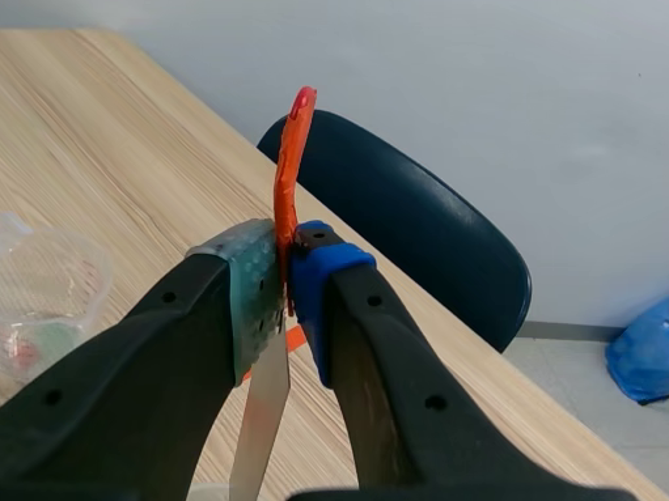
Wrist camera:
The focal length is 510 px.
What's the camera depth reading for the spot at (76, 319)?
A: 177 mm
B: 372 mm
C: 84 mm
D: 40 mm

B

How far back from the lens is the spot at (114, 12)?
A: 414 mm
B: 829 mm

B

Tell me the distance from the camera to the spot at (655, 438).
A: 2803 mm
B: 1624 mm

B

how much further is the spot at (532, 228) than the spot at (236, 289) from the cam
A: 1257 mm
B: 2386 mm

A

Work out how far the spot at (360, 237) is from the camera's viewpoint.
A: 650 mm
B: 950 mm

A

